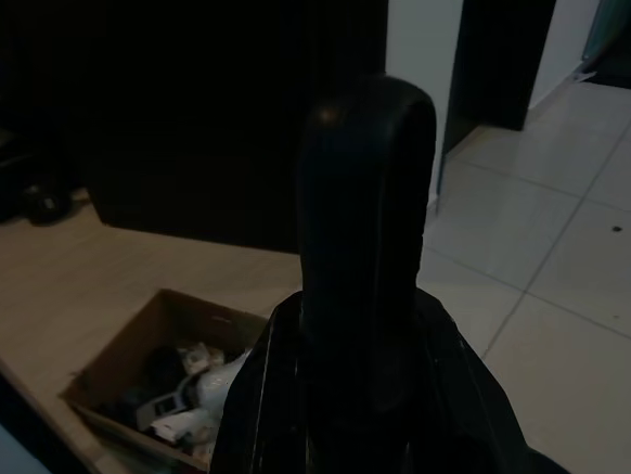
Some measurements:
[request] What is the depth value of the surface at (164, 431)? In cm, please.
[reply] Somewhere near 71.9 centimeters.
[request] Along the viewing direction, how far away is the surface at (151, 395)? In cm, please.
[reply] It's about 82.5 centimeters away.
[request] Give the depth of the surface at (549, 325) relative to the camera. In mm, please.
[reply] I'd say 930 millimeters.
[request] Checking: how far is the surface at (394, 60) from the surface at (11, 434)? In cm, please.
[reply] Looks like 82.8 centimeters.
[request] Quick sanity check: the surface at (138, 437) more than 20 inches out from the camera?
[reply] Yes.
